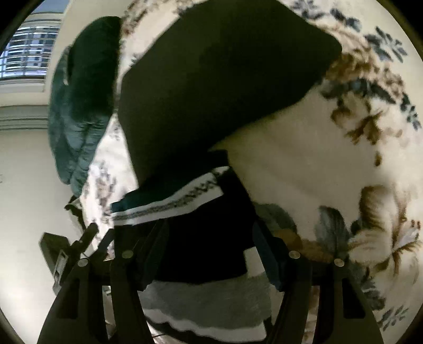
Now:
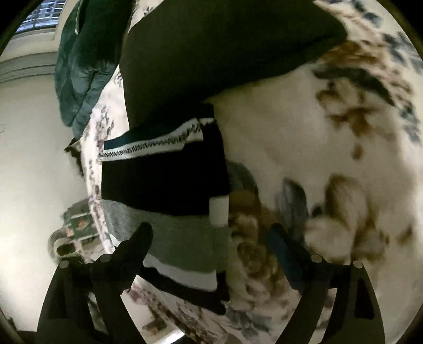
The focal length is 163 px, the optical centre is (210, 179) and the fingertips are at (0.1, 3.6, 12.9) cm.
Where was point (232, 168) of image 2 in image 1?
[264, 211]
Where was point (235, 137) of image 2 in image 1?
[262, 177]
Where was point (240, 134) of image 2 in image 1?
[266, 172]
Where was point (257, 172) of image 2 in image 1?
[291, 208]
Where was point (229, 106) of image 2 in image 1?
[246, 145]
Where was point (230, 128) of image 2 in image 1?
[253, 168]
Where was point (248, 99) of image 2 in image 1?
[267, 135]
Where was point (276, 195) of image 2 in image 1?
[314, 225]
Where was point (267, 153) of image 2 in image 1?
[297, 186]
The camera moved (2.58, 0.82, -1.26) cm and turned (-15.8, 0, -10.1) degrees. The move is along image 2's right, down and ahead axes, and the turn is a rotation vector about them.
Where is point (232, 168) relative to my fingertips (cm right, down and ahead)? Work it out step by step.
Same point in image 1: (264, 211)
Lens distortion: too large to triangulate
Estimated depth: about 16.4 cm
Right of the camera = (x - centre x) * depth / focal length = (232 - 210) * 16.4 / 163 = 2.2 cm
Down from the camera = (y - centre y) * depth / focal length = (168 - 179) * 16.4 / 163 = -1.1 cm
From the fingertips = (right, down, depth) - fingertips = (2.2, -1.1, 16.4) - (0.1, 3.6, 12.9) = (2.1, -4.7, 3.5) cm
Would the fingertips close on that exact spot? no
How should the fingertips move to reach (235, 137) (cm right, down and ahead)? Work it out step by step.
Same point in image 1: (262, 177)
Lens distortion: small
Without the rotation = (262, 177) rotated by (15.8, 0, 10.1) degrees = (267, 141)
Disparity in x = 267 - 235 = 32 px
Pixels from centre = 267 - 210 = 57 px
Depth = (focal length * move right - pixels from centre * move ahead) / disparity = (163 * 2.58 - 57 * (-1.26)) / 32 = (420.54 - (-71.82)) / 32 = 492.36 / 32 = 15.4 cm
Right of the camera = (x - centre x) * depth / focal length = (235 - 210) * 15.4 / 163 = 2.4 cm
Down from the camera = (y - centre y) * depth / focal length = (137 - 179) * 15.4 / 163 = -4.0 cm
From the fingertips = (right, down, depth) - fingertips = (2.4, -4.0, 15.4) - (0.1, 3.6, 12.9) = (2.3, -7.6, 2.5) cm
Would the fingertips close on that exact spot? no
